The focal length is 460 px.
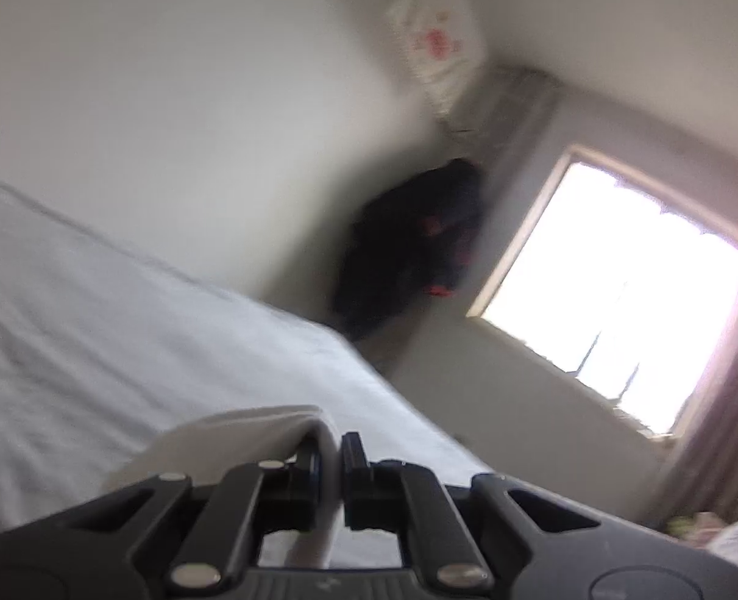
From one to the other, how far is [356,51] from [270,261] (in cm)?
107.1

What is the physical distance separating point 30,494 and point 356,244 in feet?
7.035

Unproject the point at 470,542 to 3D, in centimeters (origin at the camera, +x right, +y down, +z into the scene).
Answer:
(1.8, 4.1, 7.0)

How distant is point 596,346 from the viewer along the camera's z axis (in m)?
2.225

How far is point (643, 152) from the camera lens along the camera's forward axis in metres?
2.261

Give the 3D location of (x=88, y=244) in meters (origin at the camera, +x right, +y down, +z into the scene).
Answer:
(-0.503, -0.111, 0.711)

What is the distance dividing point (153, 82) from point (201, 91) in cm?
19.3

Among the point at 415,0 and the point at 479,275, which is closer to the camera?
the point at 415,0

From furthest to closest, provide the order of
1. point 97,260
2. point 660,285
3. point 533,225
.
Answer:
point 533,225 > point 660,285 > point 97,260

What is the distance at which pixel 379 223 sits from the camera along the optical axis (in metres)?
2.308

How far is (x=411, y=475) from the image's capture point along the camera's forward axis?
100 mm

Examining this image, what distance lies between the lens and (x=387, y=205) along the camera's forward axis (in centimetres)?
235.0

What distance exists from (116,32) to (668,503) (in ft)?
9.180

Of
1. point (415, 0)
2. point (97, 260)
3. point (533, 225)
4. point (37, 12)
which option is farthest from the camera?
point (533, 225)

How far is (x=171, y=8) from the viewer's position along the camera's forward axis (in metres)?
1.198

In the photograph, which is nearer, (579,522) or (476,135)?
(579,522)

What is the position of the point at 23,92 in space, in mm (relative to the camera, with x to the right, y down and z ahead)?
(-1024, -668, 984)

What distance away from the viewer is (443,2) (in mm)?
1840

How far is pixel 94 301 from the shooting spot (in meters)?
0.525

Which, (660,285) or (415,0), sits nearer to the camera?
(415,0)

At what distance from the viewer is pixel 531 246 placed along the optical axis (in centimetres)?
251.4

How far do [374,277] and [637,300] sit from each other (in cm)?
144.7

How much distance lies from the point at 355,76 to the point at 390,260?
90.6 cm
